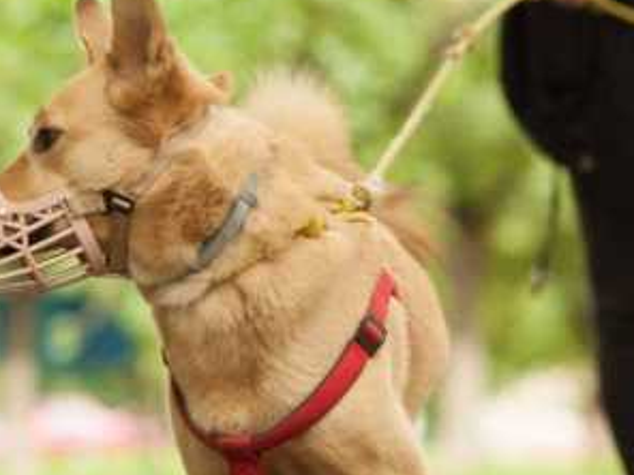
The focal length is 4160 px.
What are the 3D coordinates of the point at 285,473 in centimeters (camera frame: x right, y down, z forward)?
(-6, 48, 839)

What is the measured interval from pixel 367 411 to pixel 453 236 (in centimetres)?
5142

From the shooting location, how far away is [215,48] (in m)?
41.8

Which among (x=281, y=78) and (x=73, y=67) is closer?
(x=281, y=78)

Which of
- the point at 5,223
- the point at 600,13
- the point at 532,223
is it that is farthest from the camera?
the point at 532,223

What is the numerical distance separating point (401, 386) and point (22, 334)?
178 ft

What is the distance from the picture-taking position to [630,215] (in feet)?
37.5

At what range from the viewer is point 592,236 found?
11.6 m

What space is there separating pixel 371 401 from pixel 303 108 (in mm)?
1349

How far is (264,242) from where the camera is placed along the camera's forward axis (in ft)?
27.3

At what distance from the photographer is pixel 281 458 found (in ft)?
27.3

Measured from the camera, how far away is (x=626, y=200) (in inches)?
449

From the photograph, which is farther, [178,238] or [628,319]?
[628,319]

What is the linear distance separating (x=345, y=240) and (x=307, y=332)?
15.4 inches

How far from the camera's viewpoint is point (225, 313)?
8.23 meters

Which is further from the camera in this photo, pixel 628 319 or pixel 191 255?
pixel 628 319

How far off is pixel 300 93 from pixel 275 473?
1.37 meters

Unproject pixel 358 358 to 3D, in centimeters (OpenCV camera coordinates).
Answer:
(8, 24, 833)

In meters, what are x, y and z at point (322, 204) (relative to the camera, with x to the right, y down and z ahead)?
(0.01, -0.07, 8.71)

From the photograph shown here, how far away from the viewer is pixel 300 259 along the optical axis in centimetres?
843

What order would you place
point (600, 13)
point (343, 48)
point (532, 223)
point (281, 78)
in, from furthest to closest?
point (532, 223) > point (343, 48) > point (600, 13) > point (281, 78)

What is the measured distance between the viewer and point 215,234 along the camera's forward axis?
8.27m

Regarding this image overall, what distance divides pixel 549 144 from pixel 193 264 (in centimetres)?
354
